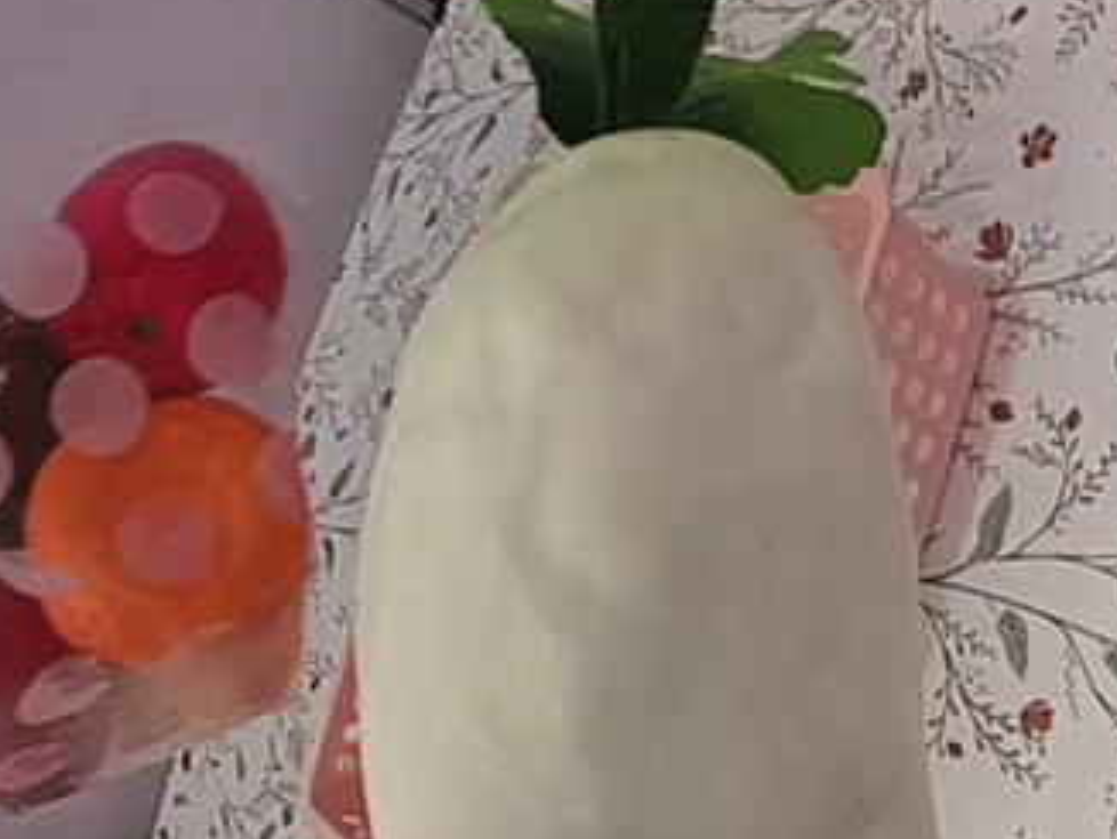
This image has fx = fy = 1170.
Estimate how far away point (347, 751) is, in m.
0.462
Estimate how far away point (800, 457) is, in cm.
9.9
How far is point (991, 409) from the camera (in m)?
0.391
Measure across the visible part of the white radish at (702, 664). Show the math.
Physical size ≈ 5.0 cm
Edge pixels: (361, 704), (919, 640)
Apparent size = √((919 − 361)² + (704 − 640)²) = 562 px
